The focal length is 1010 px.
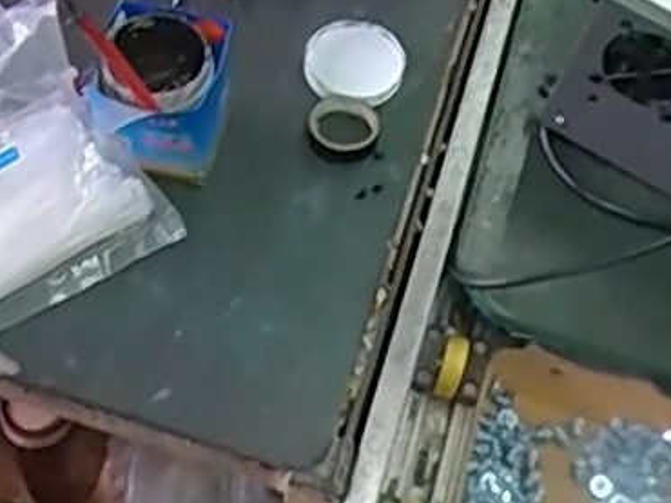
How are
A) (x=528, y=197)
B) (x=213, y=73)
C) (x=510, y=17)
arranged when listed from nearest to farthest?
(x=213, y=73), (x=528, y=197), (x=510, y=17)

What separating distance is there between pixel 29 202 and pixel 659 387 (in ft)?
1.67

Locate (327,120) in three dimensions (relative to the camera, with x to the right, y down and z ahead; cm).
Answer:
(-0.7, -11.0, 85.3)

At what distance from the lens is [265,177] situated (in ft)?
2.71

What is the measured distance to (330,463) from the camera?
2.374ft

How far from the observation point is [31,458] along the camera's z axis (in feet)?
3.41

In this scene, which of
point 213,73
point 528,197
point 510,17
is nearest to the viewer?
point 213,73

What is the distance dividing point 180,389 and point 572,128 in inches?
15.14

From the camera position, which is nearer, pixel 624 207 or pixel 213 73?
pixel 213 73

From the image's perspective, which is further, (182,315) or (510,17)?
(510,17)

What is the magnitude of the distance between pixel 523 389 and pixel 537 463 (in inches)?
2.36

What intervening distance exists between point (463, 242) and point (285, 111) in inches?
7.38

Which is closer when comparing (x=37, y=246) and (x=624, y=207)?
(x=37, y=246)

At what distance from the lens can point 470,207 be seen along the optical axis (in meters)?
0.83

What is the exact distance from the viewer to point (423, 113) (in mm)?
881

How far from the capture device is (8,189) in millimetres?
768

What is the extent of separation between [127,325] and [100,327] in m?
0.02

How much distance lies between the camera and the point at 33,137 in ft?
2.62

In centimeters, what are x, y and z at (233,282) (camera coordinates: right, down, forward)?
(-7.9, 2.4, 78.0)

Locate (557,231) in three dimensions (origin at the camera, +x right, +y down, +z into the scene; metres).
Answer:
(0.178, -0.016, 0.825)

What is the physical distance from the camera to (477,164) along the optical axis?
0.85 meters

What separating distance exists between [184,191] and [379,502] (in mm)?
288

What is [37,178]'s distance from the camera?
2.536 ft
